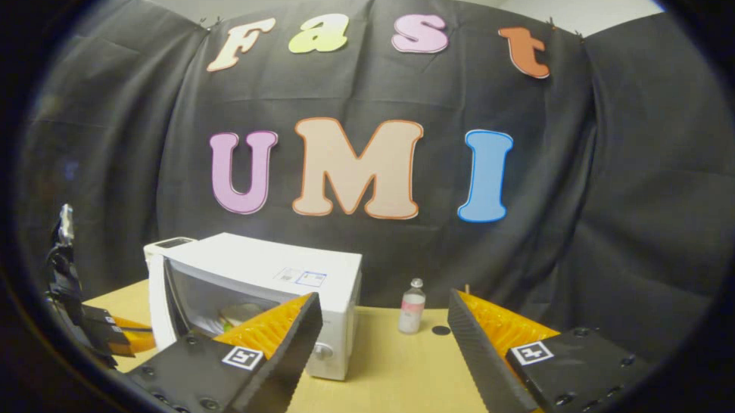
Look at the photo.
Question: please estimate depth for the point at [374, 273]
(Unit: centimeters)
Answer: It's roughly 72.0 centimeters from the lens.

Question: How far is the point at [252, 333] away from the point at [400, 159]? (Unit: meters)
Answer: Somewhere around 0.635 meters.

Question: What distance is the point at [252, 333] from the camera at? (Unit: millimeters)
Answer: Its depth is about 95 millimeters.

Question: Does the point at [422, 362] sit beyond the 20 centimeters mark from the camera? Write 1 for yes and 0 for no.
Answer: 1

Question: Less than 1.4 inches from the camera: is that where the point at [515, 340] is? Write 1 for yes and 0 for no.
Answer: 0

